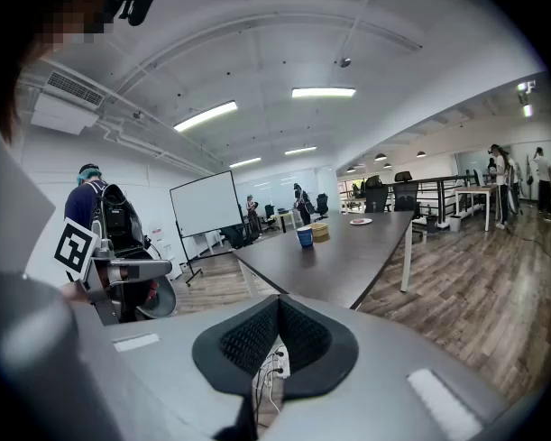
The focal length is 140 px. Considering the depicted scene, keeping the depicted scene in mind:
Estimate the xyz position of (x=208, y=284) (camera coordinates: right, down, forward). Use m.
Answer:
(-1.155, 1.097, 2.097)

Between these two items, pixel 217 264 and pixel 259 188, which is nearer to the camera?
pixel 217 264

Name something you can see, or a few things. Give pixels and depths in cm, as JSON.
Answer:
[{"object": "container", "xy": [319, 230], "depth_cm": 83.1}]

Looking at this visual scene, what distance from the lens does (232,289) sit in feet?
5.992

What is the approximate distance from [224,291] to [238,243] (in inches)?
46.18

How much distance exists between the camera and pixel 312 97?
3.123 meters

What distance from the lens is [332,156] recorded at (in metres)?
6.119

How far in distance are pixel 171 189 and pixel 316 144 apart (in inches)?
250.58

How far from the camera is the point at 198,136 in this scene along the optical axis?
3840 mm

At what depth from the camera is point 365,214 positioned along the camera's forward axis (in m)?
1.191

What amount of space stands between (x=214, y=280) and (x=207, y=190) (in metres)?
1.590

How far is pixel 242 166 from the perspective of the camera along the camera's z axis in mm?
6140

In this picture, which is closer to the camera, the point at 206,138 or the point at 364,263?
the point at 364,263

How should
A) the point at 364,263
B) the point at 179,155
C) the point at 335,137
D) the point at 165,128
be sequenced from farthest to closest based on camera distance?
1. the point at 335,137
2. the point at 179,155
3. the point at 165,128
4. the point at 364,263

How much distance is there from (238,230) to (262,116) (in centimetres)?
365.8

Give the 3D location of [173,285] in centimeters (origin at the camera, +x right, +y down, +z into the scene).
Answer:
(-204.2, 128.2, 221.4)

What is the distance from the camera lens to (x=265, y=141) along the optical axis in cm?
529.5

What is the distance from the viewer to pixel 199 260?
360.3 centimetres
